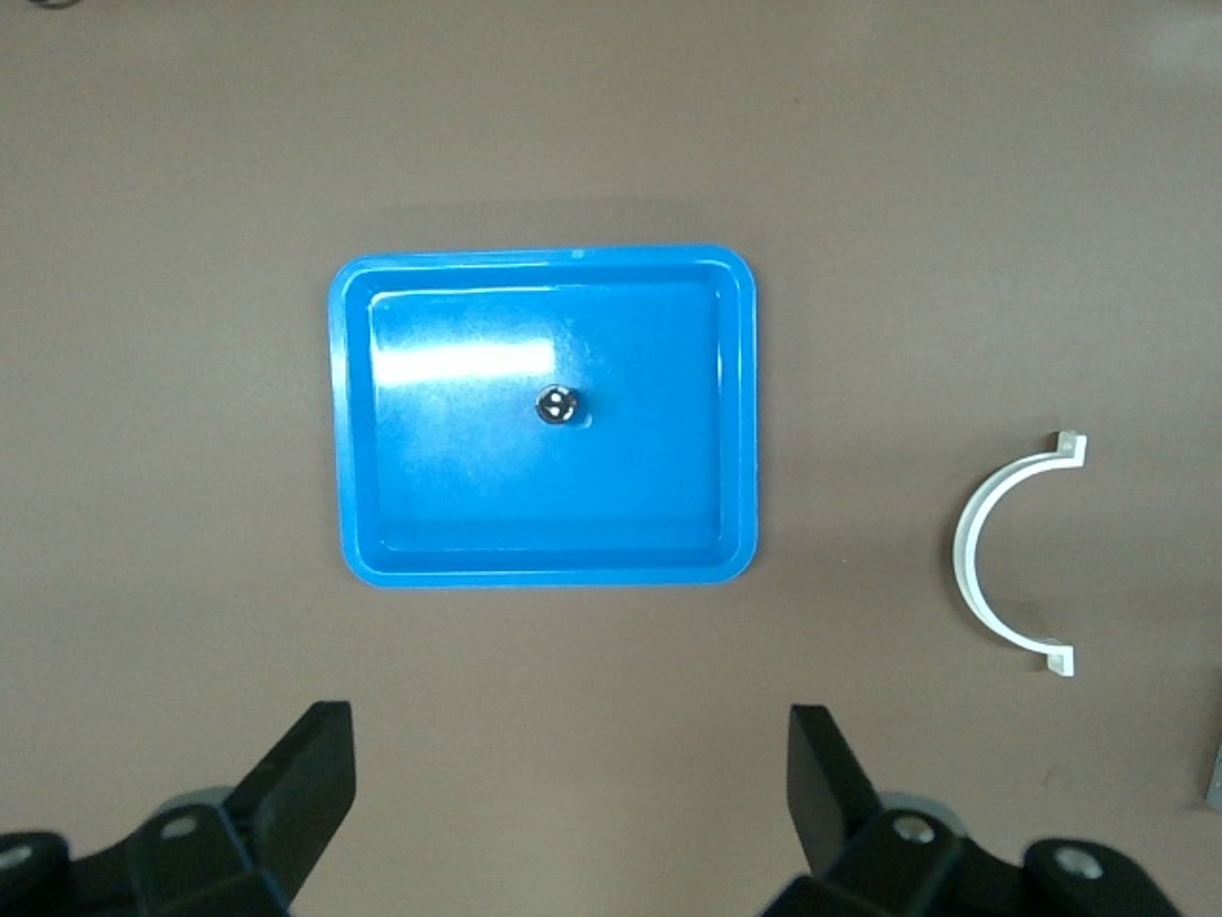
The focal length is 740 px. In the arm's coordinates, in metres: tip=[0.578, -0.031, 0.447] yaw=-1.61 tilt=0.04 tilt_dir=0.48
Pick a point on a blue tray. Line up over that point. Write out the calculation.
Blue tray: at (545, 409)
Where the gripper would land: (617, 513)
Offset right in the picture ≈ -0.051 m
Offset up in the picture ≈ 0.085 m
Picture right, in the arm's axes = (cos(yaw), sin(yaw)) = (cos(-1.61), sin(-1.61)) = (-0.039, -0.999)
Picture up, in the arm's axes = (-sin(yaw), cos(yaw)) = (0.999, -0.039)
Move = offset right * picture right + offset up * picture up = -0.051 * (-0.039, -0.999) + 0.085 * (0.999, -0.039) = (0.087, 0.048) m
Goal = tip + move = (0.578, -0.031) + (0.087, 0.048) = (0.665, 0.017) m
Distance to move = sqrt(0.087^2 + 0.048^2) = 0.099 m
Already lined up (within 0.02 m)? 0.099 >= 0.02, so no
